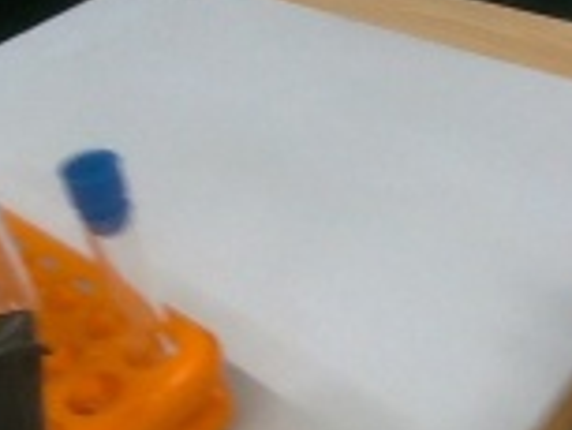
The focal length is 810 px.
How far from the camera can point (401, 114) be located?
439mm

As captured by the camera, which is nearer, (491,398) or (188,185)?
(491,398)

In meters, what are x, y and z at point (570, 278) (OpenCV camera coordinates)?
(0.115, 0.026, 0.321)

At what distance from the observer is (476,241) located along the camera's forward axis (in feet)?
1.14

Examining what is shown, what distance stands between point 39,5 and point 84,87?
821 millimetres

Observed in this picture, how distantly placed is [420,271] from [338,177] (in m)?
0.08

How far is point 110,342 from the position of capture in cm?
26.3

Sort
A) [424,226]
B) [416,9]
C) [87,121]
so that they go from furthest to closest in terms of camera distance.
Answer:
[416,9], [87,121], [424,226]

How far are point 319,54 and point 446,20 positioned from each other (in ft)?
0.36

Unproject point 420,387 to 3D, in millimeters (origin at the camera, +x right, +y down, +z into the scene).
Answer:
(49, 63, 289)

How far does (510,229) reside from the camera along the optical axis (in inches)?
13.81

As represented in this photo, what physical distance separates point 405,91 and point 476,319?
182 millimetres

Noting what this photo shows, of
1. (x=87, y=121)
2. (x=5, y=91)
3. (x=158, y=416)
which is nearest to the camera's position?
(x=158, y=416)

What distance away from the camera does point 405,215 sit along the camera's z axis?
1.216 feet

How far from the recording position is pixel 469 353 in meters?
0.30

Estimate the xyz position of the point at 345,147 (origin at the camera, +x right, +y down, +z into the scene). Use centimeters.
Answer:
(3.1, -3.4, 42.2)

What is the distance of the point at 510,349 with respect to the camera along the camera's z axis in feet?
0.97

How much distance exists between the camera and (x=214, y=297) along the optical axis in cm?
34.7

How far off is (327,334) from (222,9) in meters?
0.33

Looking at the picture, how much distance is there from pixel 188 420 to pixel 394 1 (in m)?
0.42

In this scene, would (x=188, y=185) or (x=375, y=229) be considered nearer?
(x=375, y=229)

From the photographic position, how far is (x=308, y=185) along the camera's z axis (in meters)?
0.40

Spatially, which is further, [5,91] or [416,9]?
[416,9]
